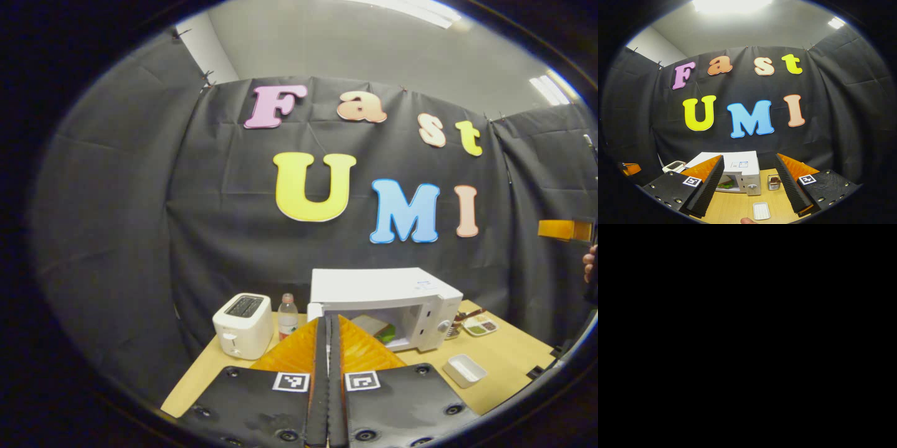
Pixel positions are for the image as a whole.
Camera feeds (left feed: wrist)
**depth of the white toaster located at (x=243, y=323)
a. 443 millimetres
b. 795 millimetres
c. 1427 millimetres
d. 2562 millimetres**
a

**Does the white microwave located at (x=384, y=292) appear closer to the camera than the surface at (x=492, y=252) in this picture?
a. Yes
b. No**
a

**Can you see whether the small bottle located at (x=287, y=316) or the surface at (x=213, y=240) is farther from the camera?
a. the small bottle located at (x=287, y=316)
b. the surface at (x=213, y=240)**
b

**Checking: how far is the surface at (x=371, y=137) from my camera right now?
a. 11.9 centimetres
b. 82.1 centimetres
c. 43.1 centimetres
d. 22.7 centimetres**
b

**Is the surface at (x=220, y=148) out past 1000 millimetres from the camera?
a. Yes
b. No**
b

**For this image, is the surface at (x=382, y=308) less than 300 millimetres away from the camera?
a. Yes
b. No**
b

